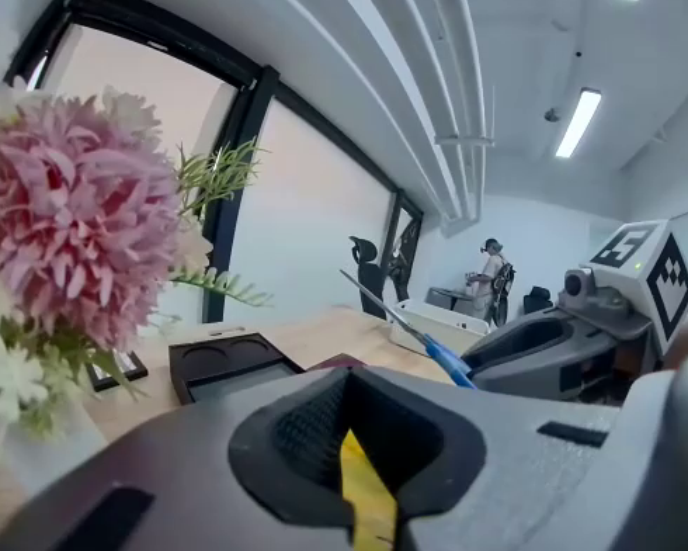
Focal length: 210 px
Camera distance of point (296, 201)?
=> about 1148 mm
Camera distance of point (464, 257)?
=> about 3370 mm
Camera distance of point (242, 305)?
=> about 982 mm
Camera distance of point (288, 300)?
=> about 1248 mm
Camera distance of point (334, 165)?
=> about 1325 mm
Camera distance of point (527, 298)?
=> about 2730 mm
